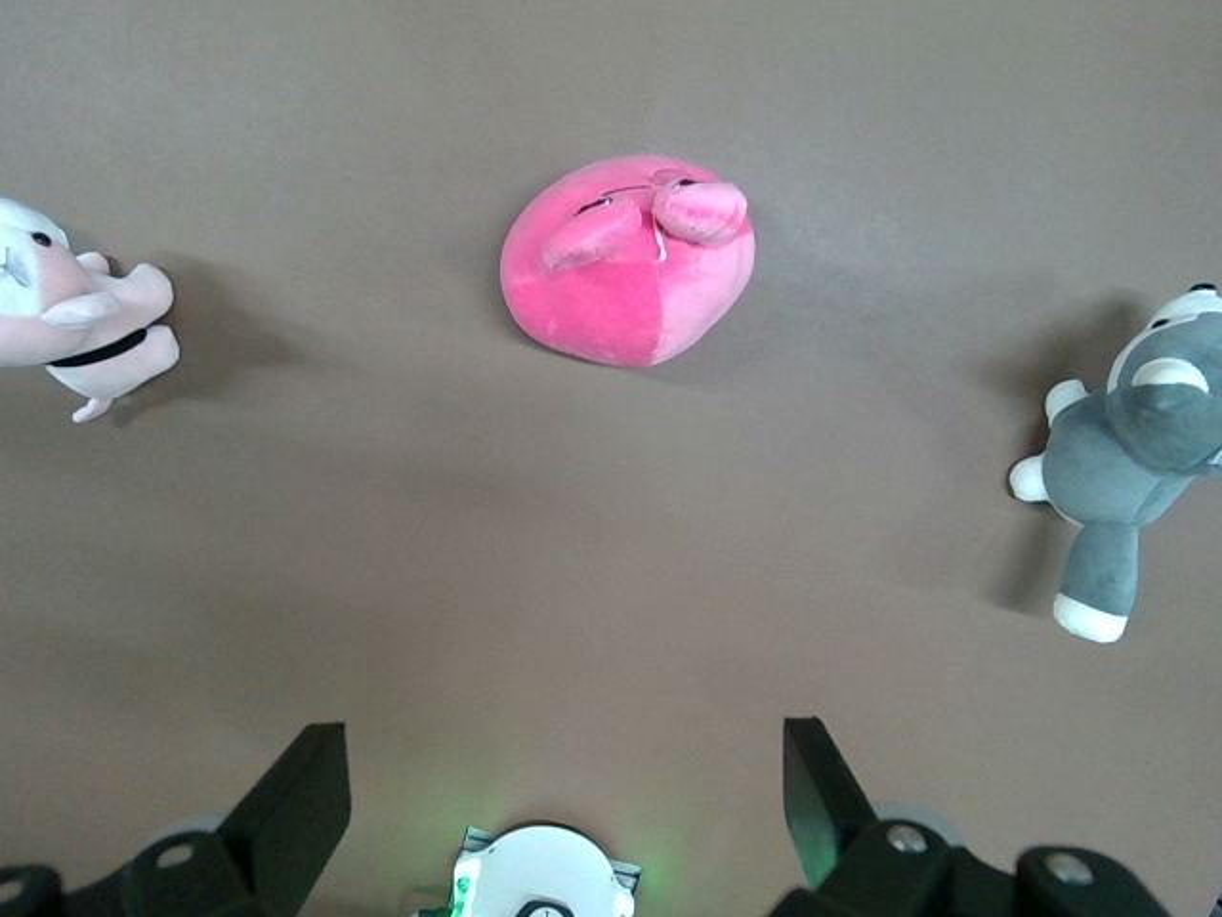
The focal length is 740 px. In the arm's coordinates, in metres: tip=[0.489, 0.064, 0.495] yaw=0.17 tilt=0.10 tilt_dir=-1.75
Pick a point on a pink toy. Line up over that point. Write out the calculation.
Pink toy: pixel (631, 256)
Spot straight below the gripper: (617, 408)
Error right in the picture ≈ 0.014 m
Error up in the picture ≈ 0.121 m
Picture right, in the arm's axes = (cos(yaw), sin(yaw)) = (cos(0.17), sin(0.17)) = (0.986, 0.169)
Picture up, in the arm's axes = (-sin(yaw), cos(yaw)) = (-0.169, 0.986)
Move = error right * picture right + error up * picture up = 0.014 * (0.986, 0.169) + 0.121 * (-0.169, 0.986) = (-0.007, 0.122) m
New position = tip + move = (0.489, 0.064) + (-0.007, 0.122) = (0.482, 0.186) m
Length of the move = sqrt((-0.007)^2 + 0.122^2) = 0.122 m
Lined up before the move (within 0.02 m)? 0.122 >= 0.02, so no
